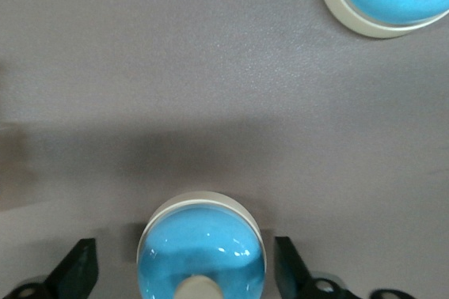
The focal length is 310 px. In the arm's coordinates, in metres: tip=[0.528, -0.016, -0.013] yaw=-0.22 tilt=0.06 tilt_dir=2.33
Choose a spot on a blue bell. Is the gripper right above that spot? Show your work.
Blue bell: pixel (200, 258)
Spot straight below the gripper: (185, 243)
Offset right in the picture ≈ 0.011 m
Offset up in the picture ≈ 0.011 m (as if seen from straight overhead; perspective puts the point's pixel below the landing spot)
Picture right, in the arm's axes = (cos(yaw), sin(yaw)) = (cos(-0.22), sin(-0.22)) = (0.976, -0.218)
Picture up, in the arm's axes = (-sin(yaw), cos(yaw)) = (0.218, 0.976)
Move = offset right × picture right + offset up × picture up = 0.011 × (0.976, -0.218) + 0.011 × (0.218, 0.976) = (0.013, 0.008) m
Goal = tip + move = (0.528, -0.016) + (0.013, 0.008) = (0.541, -0.008) m
Distance to move = √(0.013² + 0.008²) = 0.015 m
Lined up (within 0.02 m)? 0.015 < 0.02, so yes
